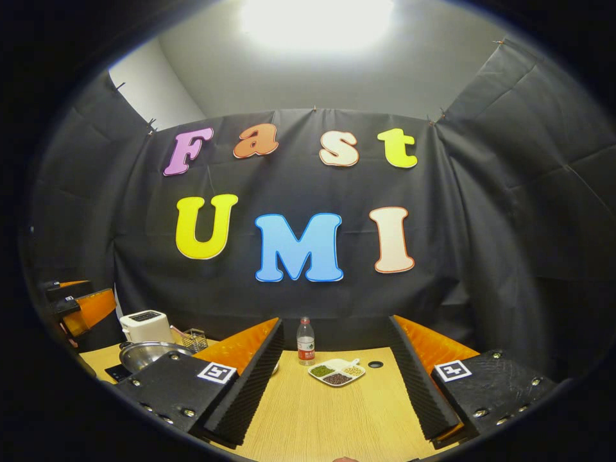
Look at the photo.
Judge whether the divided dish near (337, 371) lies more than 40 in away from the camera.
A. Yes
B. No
B

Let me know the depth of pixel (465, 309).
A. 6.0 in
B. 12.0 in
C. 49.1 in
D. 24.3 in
D

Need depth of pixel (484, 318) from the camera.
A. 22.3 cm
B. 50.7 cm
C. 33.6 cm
B

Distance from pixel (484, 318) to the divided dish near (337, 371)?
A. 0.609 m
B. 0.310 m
A

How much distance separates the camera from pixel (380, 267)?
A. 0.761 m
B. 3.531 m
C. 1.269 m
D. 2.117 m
A

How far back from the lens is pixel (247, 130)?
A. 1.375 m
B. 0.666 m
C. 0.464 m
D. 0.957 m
D

